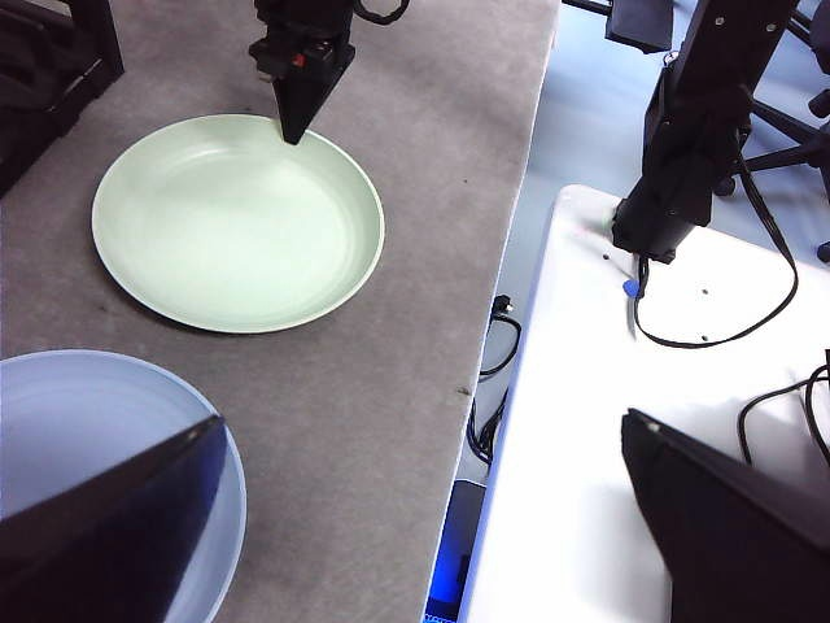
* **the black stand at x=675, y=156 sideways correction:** 18.7 cm to the right.
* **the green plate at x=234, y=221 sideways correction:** 14.6 cm to the left.
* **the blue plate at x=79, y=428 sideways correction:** 20.1 cm to the left.
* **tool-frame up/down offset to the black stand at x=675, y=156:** 2.6 cm up.
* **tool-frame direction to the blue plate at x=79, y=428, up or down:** Down.
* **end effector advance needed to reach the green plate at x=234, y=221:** 33.2 cm.
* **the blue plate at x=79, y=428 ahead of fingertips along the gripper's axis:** 18.5 cm.
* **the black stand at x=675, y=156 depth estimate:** 44.2 cm.
